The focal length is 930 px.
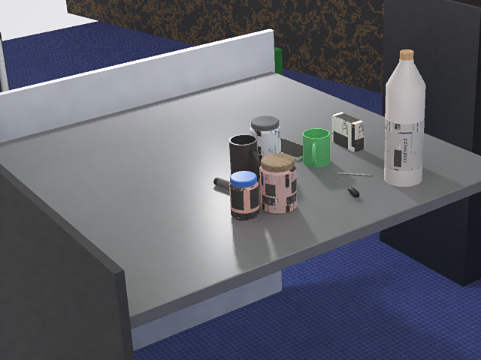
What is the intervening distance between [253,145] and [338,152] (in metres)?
0.293

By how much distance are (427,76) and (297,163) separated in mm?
1009

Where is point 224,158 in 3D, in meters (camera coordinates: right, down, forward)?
(-0.041, -0.054, 2.350)

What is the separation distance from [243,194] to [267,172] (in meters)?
0.072

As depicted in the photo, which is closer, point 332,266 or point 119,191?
point 119,191

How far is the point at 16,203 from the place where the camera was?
6.656 feet

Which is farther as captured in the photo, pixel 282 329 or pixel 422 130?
pixel 282 329

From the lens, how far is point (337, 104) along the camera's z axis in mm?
2662

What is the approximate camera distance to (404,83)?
2058 millimetres

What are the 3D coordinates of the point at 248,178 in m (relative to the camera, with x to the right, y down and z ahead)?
(0.017, -0.002, 2.006)

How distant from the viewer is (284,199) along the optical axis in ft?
6.679

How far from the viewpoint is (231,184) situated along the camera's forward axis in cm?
201.5

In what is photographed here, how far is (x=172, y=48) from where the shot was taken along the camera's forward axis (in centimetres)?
606.2

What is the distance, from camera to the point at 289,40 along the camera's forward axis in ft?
17.933

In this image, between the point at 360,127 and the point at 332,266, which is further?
the point at 332,266

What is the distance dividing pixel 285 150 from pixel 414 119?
1.283ft

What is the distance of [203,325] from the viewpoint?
313.3 centimetres
